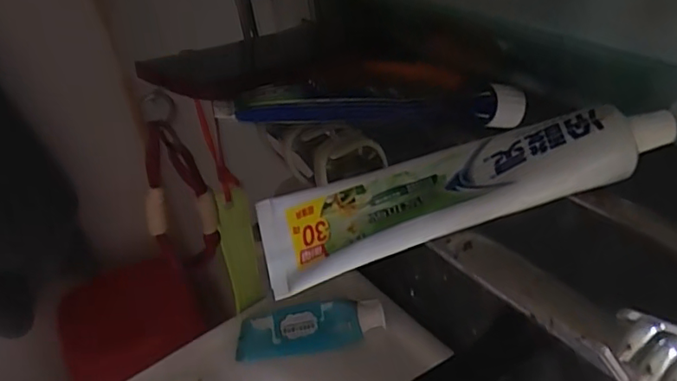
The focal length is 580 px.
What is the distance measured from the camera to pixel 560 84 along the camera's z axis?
12.34 inches

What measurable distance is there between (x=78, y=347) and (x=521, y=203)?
122.9cm

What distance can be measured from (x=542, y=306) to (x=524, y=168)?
6.0cm

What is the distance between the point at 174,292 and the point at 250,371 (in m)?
0.764

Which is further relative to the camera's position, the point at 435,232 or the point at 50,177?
the point at 50,177

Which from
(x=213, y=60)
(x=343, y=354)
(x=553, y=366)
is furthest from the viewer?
(x=343, y=354)

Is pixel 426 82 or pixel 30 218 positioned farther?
pixel 30 218

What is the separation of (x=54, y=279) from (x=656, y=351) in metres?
1.275

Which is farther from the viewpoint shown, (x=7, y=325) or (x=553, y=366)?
(x=7, y=325)

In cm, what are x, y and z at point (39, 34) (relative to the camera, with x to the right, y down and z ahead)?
(-54.4, -28.4, 103.4)

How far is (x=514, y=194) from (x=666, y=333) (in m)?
0.081

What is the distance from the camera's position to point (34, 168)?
116.0cm

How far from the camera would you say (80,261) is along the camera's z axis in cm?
124.8

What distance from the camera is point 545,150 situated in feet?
0.801

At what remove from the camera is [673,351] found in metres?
0.172

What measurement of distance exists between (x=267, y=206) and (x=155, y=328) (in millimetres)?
1056

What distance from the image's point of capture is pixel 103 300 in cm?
124.7

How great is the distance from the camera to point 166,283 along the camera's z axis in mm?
1251

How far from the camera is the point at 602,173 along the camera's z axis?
0.804 ft

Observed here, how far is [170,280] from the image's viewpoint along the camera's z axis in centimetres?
123.5

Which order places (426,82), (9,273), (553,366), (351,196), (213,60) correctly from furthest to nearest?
(9,273), (213,60), (426,82), (553,366), (351,196)

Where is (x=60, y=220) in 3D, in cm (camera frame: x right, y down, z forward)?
(-59.6, 6.4, 121.4)

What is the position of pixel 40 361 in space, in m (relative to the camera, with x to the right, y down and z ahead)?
(-0.641, 0.367, 1.210)
